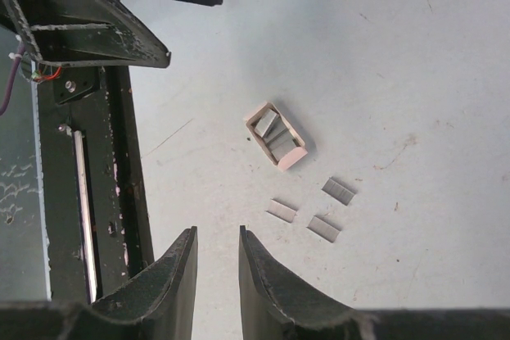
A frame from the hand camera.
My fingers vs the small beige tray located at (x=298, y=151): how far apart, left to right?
Right: 7.1 cm
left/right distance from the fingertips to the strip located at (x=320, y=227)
Right: 9.0 cm
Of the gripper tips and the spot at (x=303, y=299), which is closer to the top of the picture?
The gripper tips
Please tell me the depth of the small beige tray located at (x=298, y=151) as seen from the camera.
31.6 cm
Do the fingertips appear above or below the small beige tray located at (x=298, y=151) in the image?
Below
